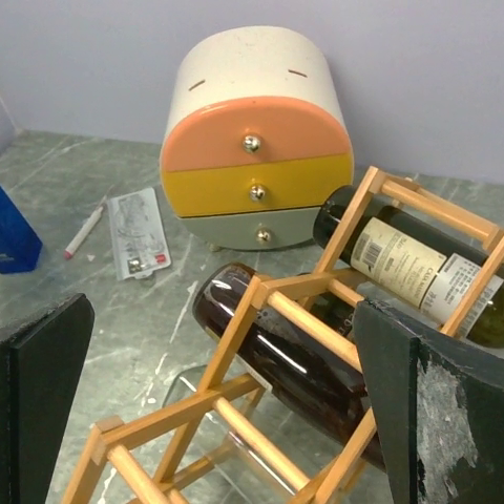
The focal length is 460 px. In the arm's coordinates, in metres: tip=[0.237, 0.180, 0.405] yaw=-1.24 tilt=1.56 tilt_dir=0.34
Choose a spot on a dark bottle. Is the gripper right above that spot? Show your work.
Dark bottle: at (279, 352)
Going straight down, the gripper lands: below the picture
Error right in the picture ≈ 0.009 m
Error up in the picture ≈ 0.093 m
Picture right, in the arm's axes = (cos(yaw), sin(yaw)) = (cos(-1.24), sin(-1.24)) = (0.325, -0.946)
Picture up, in the arm's axes = (-sin(yaw), cos(yaw)) = (0.946, 0.325)
Move = error right × picture right + error up × picture up = 0.009 × (0.325, -0.946) + 0.093 × (0.946, 0.325) = (0.091, 0.022) m
New position = tip + move = (0.237, 0.180) + (0.091, 0.022) = (0.328, 0.202) m
Length of the move = √(0.091² + 0.022²) = 0.094 m
Lined up (within 0.02 m)? 0.094 ≥ 0.02, so no
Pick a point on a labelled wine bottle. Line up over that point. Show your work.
Labelled wine bottle: at (416, 263)
Going straight down, the gripper lands: below the picture
Error right in the picture ≈ 0.135 m
Error up in the picture ≈ 0.171 m
Picture right, in the arm's axes = (cos(yaw), sin(yaw)) = (cos(-1.24), sin(-1.24)) = (0.325, -0.946)
Picture up, in the arm's axes = (-sin(yaw), cos(yaw)) = (0.946, 0.325)
Move = error right × picture right + error up × picture up = 0.135 × (0.325, -0.946) + 0.171 × (0.946, 0.325) = (0.206, -0.072) m
New position = tip + move = (0.237, 0.180) + (0.206, -0.072) = (0.443, 0.108) m
Length of the move = √(0.206² + (-0.072)²) = 0.218 m
Lined up already (within 0.02 m)? 0.218 ≥ 0.02, so no
